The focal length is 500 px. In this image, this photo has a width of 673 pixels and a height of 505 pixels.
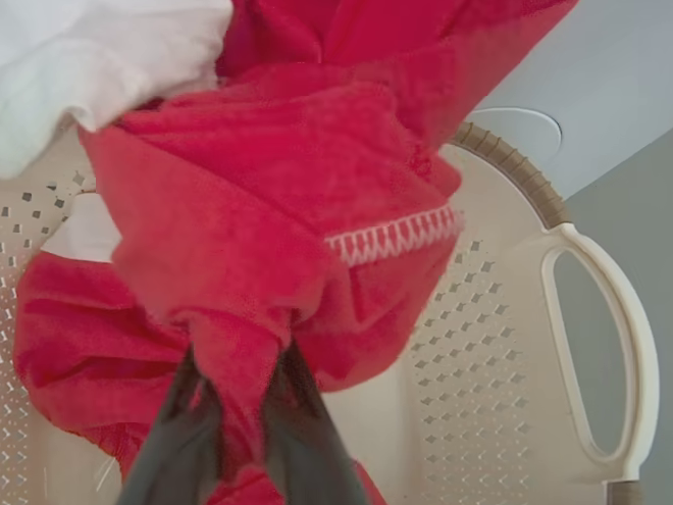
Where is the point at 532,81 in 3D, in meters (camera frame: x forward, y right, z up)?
(0.278, 0.099, 0.087)

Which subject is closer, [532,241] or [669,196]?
[532,241]

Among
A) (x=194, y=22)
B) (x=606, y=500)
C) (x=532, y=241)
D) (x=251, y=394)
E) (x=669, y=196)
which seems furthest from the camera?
(x=669, y=196)

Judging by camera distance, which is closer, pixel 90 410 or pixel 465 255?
pixel 90 410

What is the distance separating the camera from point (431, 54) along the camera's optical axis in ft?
0.418

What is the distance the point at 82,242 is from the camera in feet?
0.832

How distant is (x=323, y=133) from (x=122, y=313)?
0.201m

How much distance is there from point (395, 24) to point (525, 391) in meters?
0.194

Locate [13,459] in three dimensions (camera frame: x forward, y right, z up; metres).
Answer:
(0.232, -0.169, -0.109)

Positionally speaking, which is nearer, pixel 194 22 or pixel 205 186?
pixel 205 186

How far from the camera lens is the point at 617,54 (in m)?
0.266

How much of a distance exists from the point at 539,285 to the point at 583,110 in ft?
0.381

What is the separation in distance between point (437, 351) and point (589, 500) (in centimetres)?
11.8

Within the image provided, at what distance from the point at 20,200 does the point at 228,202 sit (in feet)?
0.652

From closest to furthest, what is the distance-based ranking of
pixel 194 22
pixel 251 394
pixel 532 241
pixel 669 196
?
pixel 251 394, pixel 194 22, pixel 532 241, pixel 669 196

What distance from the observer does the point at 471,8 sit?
0.429ft

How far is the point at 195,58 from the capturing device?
0.118 metres

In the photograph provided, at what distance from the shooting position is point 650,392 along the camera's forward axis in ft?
0.665

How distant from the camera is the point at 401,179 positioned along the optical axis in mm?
102

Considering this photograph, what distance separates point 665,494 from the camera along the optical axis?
0.401 m

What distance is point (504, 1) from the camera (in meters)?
0.131

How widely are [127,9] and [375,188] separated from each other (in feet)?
0.228

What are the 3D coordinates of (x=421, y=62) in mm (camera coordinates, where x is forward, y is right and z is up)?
(126, 20, 45)
